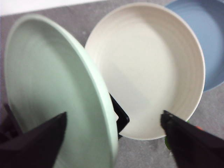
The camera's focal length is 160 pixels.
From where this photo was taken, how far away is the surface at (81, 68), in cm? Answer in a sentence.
The z-distance from the camera to the surface at (81, 68) is 14.6 centimeters.

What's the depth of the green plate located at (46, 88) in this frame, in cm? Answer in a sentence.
The green plate located at (46, 88) appears at a camera distance of 19.8 centimeters.

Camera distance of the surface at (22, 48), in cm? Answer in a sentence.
The distance from the camera to the surface at (22, 48) is 19.7 centimeters.

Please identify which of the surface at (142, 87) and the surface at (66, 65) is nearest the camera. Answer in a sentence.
Between the surface at (66, 65) and the surface at (142, 87), the nearer to the camera turns out to be the surface at (66, 65).

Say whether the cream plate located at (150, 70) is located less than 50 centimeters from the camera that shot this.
yes

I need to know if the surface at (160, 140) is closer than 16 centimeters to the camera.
no

